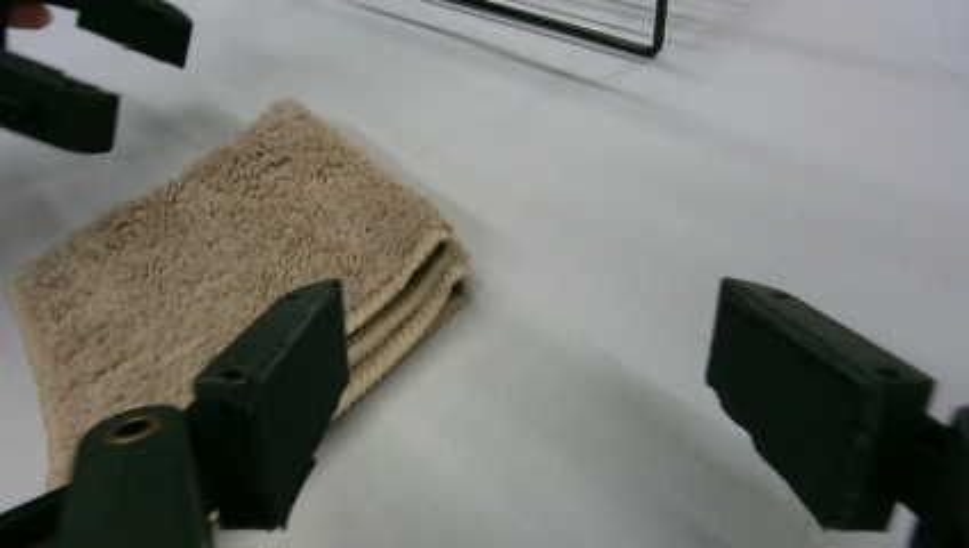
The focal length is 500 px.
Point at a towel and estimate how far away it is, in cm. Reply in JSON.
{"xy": [284, 213], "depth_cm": 18.1}
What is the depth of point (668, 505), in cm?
11.7
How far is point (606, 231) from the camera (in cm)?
16.5
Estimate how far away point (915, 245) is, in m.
0.141
